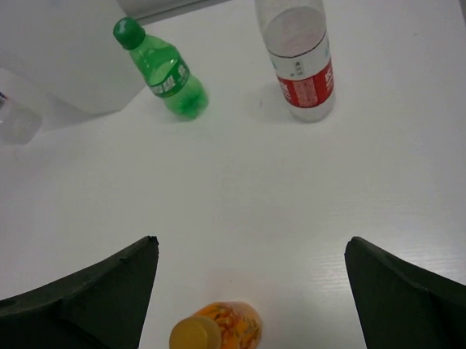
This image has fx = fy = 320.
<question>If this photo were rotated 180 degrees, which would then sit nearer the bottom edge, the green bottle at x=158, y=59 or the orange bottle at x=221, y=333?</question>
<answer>The green bottle.</answer>
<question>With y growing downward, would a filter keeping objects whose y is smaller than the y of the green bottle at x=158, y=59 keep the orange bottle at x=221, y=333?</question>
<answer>No.</answer>
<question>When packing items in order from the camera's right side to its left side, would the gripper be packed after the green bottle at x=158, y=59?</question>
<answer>No.</answer>
